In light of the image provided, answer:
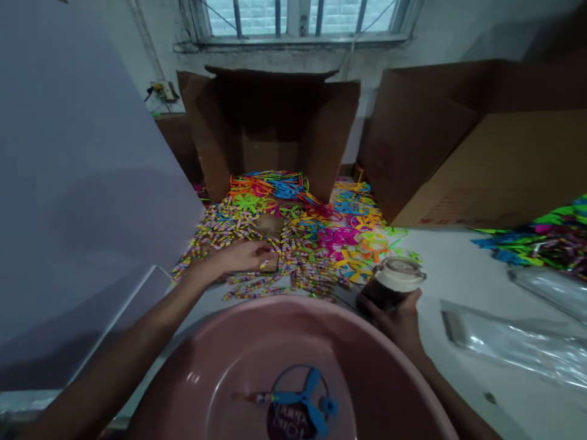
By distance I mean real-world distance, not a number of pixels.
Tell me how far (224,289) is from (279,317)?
197 millimetres

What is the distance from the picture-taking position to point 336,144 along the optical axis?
0.64m

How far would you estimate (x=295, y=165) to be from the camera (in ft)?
3.50

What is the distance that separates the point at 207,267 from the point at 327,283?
1.053 ft

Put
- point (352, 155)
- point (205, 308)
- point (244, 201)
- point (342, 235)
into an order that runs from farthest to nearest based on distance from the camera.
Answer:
point (352, 155), point (244, 201), point (342, 235), point (205, 308)

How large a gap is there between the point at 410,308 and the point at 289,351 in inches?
9.01

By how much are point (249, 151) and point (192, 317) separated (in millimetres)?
998

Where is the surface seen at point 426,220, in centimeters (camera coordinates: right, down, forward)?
(44.1, 0.4, 67.9)

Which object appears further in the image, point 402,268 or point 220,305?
point 220,305

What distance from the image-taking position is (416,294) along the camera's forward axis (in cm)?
35.1

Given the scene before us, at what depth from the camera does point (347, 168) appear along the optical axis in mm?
1255

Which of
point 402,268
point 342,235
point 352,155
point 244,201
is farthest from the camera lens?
point 352,155

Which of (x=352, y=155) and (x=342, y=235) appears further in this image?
(x=352, y=155)

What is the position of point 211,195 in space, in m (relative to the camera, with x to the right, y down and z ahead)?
(-0.311, -0.125, 0.705)

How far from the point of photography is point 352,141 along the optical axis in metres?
1.07

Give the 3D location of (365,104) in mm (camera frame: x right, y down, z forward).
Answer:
(343, -732, 943)

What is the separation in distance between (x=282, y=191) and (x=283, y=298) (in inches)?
23.73

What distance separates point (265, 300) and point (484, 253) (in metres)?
0.71

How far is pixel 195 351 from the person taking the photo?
0.892 feet

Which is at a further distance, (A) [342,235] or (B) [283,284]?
(A) [342,235]

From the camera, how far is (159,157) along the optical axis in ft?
1.50

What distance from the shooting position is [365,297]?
1.298 feet

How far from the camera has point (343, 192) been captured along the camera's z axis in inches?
38.18
